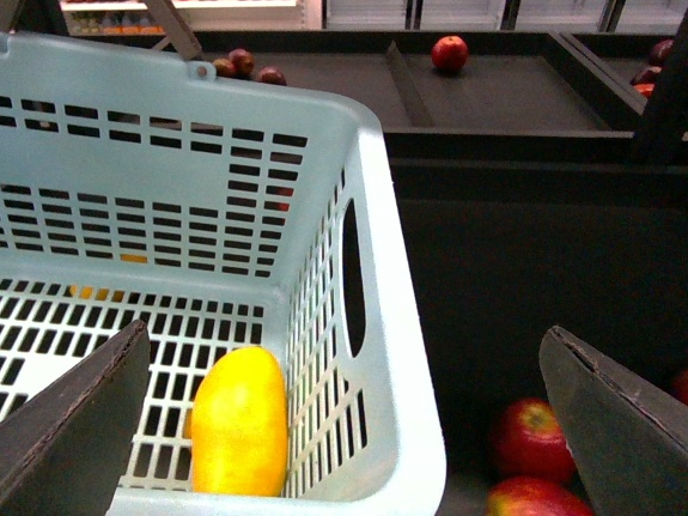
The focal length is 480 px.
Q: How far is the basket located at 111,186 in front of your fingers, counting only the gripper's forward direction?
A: about 260 millimetres
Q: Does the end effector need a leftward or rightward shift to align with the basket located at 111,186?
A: left
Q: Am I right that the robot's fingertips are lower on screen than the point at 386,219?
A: yes
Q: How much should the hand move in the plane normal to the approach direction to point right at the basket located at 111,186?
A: left by 158 millimetres, then down by 82 millimetres
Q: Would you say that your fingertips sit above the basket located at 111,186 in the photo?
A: no
